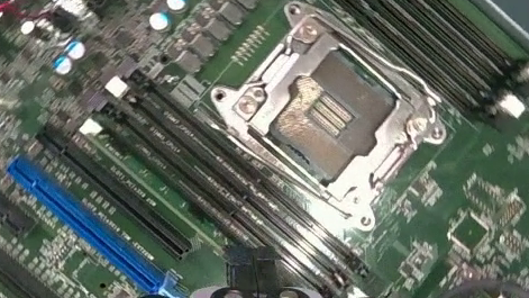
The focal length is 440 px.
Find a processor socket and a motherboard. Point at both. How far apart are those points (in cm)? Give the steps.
Processor socket: at (328, 113), depth ~ 21.6 cm
Motherboard: at (251, 71), depth ~ 21.7 cm
Difference in the image plane ~ 4.3 cm
Depth difference = 21.7 - 21.6 = 0.1 cm
Straight-line distance = sqrt(difference in the image plane**2 + depth difference**2) = sqrt(4.3**2 + 0.1**2) = 4.3 cm
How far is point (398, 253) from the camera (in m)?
0.218
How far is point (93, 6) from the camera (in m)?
0.205
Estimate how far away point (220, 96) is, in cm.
21.8
